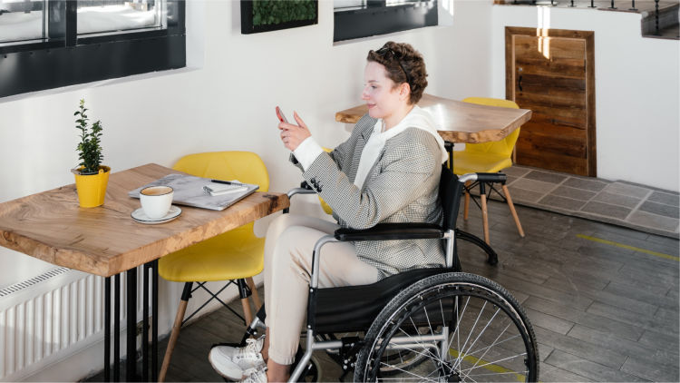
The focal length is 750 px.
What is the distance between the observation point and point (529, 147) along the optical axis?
17.8 feet

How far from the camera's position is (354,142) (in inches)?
103

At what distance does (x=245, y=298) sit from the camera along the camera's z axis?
2689 mm

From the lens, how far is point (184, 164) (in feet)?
9.51

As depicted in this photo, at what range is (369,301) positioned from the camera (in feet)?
7.05

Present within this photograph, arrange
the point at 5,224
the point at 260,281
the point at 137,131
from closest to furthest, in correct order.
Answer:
the point at 5,224 → the point at 137,131 → the point at 260,281

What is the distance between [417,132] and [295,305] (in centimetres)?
63

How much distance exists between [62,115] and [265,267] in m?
0.85

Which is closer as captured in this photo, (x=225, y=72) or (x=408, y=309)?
(x=408, y=309)

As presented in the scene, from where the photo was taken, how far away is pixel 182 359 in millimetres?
2824

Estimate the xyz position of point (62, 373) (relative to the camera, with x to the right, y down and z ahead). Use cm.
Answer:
(-97, 64, 262)

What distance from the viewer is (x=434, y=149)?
88.2 inches

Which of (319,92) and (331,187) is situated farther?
(319,92)

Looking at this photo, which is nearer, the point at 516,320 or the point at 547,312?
the point at 516,320

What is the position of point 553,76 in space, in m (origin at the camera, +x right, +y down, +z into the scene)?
(1.48, -0.80, 5.20)

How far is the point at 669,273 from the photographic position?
364cm

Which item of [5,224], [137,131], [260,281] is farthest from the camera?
[260,281]

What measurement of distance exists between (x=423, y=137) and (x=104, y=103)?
3.81ft

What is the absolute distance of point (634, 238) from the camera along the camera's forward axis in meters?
4.09

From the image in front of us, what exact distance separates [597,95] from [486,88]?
2.52 feet

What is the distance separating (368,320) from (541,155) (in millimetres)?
3571

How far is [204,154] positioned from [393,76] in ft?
3.15

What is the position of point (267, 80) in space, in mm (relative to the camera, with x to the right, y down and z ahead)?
(-322, -491, 3305)
